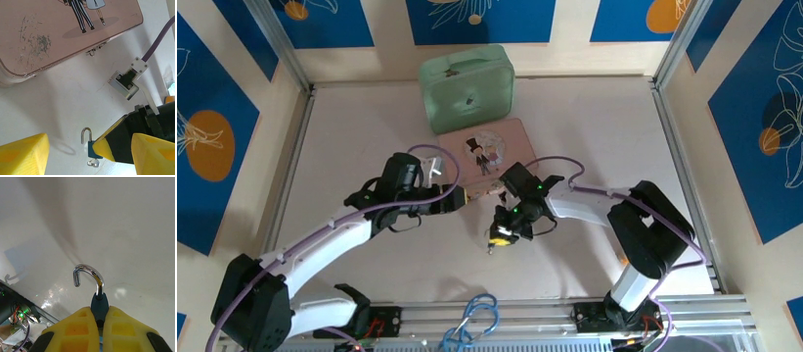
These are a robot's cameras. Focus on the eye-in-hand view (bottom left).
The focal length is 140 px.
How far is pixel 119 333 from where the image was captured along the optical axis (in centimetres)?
6.9

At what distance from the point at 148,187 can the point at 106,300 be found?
0.067 meters

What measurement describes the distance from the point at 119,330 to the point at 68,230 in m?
0.077

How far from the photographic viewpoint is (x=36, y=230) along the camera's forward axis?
0.451 ft

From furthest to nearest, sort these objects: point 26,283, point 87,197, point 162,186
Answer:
1. point 26,283
2. point 87,197
3. point 162,186

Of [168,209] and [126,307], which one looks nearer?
[168,209]

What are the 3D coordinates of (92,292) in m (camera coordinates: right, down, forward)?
(0.005, 0.027, 0.139)

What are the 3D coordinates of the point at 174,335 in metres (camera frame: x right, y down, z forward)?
(0.065, 0.053, 0.101)

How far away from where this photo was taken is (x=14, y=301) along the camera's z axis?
37.1 centimetres

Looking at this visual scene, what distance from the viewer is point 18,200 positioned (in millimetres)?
128

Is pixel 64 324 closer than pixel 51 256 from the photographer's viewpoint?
Yes

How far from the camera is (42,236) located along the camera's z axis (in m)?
0.137

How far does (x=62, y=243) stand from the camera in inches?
4.87

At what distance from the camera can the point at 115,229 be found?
8.3 centimetres

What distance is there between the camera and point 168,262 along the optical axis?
7.3 centimetres

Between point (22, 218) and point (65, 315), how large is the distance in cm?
15.4

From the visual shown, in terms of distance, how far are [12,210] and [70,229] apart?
7.6 centimetres

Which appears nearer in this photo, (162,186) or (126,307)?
(162,186)

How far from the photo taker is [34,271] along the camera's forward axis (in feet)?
0.667

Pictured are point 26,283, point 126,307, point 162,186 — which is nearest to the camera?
point 162,186

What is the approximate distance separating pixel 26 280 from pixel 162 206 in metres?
0.239

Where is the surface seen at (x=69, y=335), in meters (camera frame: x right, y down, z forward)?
(-0.008, 0.033, 0.066)

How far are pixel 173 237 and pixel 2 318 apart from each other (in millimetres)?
402
